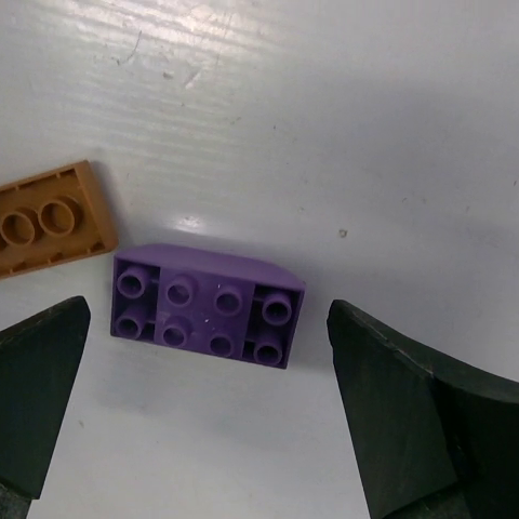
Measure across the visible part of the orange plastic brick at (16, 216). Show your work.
True size ≈ 3.0 cm
Edge pixels: (7, 185), (33, 269)
Size in the image = sqrt((33 - 7)^2 + (269 - 185)^2) = 88 px
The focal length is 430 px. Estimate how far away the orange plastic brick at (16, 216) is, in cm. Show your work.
Distance from the camera = focal length * true size / size in the image = 430 * 3.0 / 88 = 14.7 cm
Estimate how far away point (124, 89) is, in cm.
13.3
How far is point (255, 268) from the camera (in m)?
0.141
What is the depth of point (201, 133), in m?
0.135
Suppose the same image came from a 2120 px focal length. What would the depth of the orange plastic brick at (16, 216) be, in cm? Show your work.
Distance from the camera = focal length * true size / size in the image = 2120 * 3.0 / 88 = 72.3 cm
